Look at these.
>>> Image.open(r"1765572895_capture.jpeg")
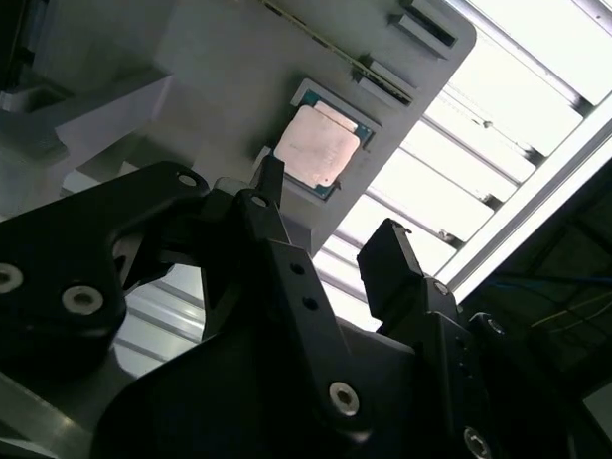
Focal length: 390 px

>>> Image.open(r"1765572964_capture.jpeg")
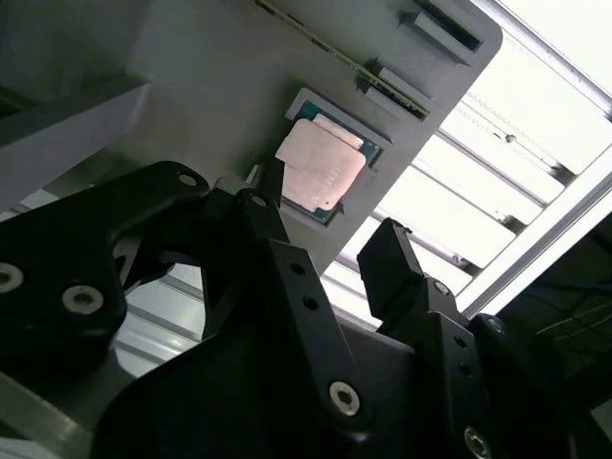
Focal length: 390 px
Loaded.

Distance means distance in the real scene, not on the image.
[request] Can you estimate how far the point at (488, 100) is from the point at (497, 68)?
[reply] 1.7 cm
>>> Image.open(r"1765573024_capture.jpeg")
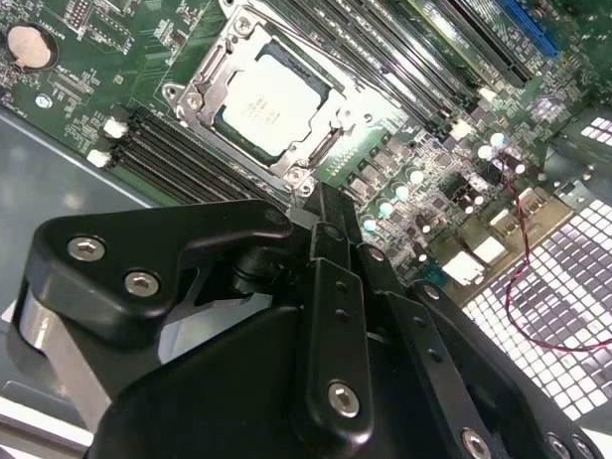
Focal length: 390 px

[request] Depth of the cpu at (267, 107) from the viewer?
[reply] 21.3 cm
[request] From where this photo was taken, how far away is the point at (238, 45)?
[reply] 19.9 cm
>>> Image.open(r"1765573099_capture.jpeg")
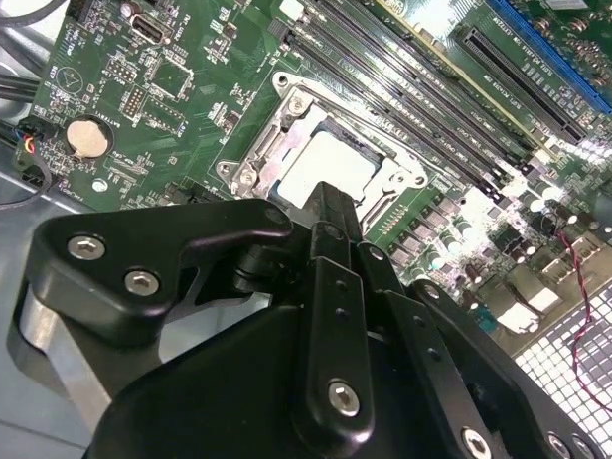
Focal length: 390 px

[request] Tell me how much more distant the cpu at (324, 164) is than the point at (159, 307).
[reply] 14.3 cm
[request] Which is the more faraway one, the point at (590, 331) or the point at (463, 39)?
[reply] the point at (590, 331)
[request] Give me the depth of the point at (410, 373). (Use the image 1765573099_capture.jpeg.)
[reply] 7.9 cm
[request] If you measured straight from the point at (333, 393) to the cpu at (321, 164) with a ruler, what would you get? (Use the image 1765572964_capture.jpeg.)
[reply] 15.9 cm
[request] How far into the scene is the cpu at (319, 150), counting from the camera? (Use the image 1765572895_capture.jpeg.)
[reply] 24.2 cm
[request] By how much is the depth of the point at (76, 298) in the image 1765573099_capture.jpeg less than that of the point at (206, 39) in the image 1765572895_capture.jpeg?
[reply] 15.9 cm
